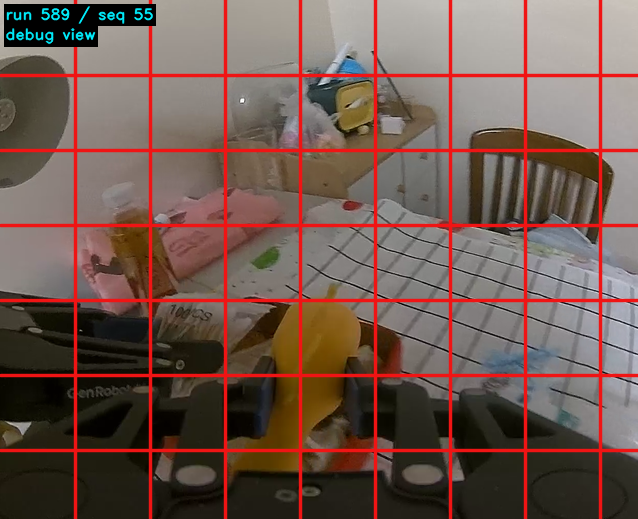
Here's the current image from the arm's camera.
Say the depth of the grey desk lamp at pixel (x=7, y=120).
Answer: About 27.6 centimetres
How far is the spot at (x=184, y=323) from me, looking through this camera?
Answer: About 21.9 centimetres
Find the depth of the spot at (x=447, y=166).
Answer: About 119.7 centimetres
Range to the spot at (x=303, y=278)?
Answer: About 51.6 centimetres
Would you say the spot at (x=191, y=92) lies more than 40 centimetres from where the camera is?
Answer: Yep
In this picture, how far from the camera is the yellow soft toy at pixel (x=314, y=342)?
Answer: About 13.5 centimetres
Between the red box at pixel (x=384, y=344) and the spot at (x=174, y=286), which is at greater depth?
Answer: The spot at (x=174, y=286)
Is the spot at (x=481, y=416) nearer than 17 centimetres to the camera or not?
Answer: Yep
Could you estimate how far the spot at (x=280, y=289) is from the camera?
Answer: About 51.1 centimetres
